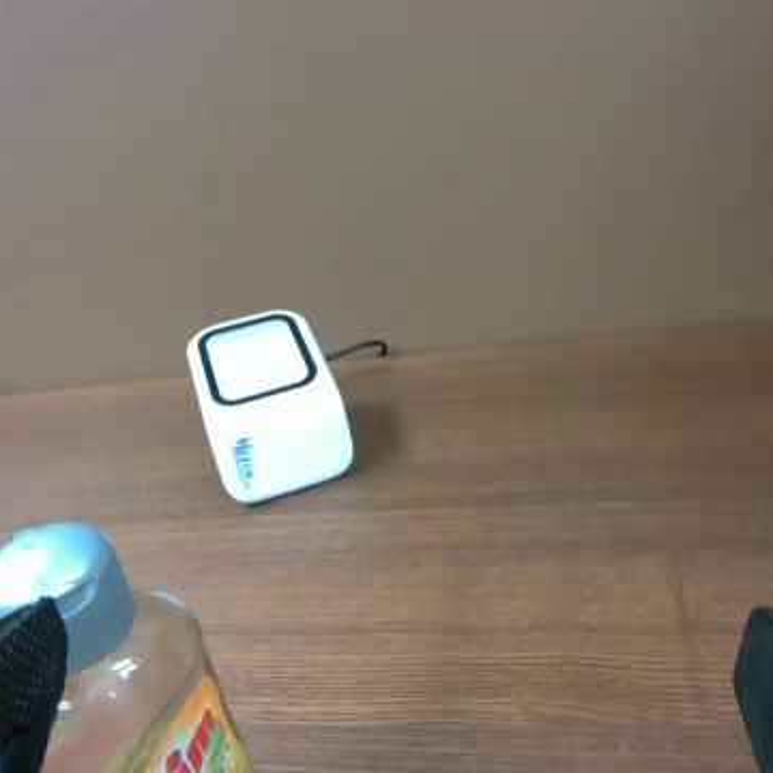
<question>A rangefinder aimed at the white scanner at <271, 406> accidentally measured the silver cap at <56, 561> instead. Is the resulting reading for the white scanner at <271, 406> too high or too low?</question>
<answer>too low</answer>
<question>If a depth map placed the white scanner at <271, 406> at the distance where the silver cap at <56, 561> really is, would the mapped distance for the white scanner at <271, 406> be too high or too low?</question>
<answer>too low</answer>
